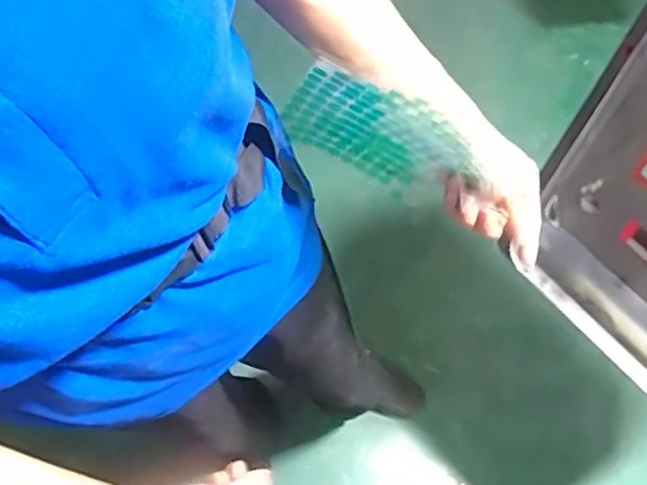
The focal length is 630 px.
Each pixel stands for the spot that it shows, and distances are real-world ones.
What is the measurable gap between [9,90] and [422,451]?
3.840 feet

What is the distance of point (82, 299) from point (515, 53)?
1.650m

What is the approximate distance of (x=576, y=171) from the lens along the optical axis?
2.754 ft

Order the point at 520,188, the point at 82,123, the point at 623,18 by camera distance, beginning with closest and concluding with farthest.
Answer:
the point at 82,123 < the point at 520,188 < the point at 623,18

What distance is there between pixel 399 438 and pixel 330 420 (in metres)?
0.142

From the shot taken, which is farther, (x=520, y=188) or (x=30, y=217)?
(x=520, y=188)

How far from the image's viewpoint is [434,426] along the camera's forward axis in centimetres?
126.1

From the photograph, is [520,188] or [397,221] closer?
[520,188]

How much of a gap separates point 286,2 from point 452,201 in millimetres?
203

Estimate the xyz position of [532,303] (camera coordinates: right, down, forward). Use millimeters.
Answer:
(442, 130, 1336)

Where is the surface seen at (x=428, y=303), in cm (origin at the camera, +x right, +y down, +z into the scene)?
(22.3, 12.9, 134.5)

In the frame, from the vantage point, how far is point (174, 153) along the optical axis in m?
0.290

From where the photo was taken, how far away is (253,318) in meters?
0.516

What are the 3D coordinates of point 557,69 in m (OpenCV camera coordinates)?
(0.618, -0.457, 1.665)

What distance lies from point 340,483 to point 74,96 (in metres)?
1.107

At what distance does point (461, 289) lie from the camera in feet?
4.395

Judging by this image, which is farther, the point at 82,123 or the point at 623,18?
the point at 623,18

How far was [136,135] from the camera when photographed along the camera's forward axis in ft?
0.855

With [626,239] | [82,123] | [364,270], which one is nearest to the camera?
[82,123]

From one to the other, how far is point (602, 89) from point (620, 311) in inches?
12.74

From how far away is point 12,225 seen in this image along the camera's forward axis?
23.8cm

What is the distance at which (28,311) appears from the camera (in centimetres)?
28.1

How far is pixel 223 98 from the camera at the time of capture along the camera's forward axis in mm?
309
